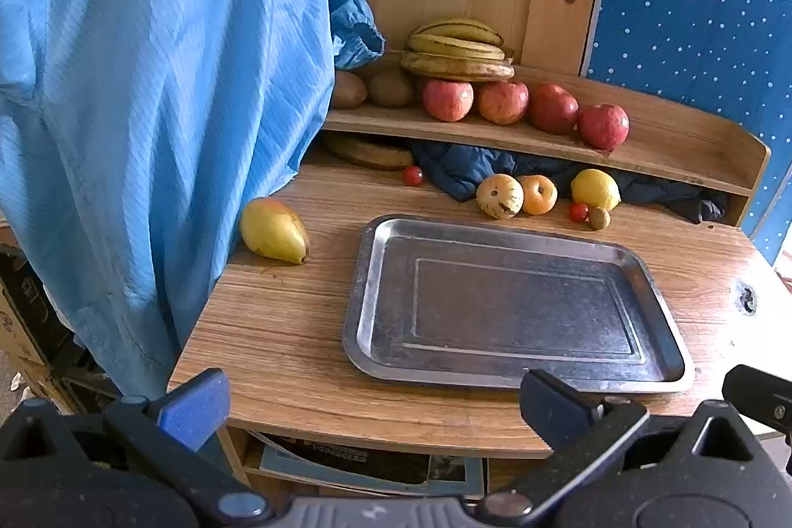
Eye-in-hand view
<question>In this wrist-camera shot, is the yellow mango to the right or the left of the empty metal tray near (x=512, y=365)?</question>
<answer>Left.</answer>
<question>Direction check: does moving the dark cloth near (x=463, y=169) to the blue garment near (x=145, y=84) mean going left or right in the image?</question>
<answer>Left.</answer>
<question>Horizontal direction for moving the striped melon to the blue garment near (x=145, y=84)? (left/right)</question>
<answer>Left.</answer>
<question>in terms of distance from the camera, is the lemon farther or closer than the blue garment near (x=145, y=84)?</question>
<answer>Farther.</answer>
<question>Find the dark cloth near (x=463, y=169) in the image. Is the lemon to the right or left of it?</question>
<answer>Right.</answer>
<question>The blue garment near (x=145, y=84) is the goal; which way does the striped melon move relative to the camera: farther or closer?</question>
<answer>Closer.</answer>
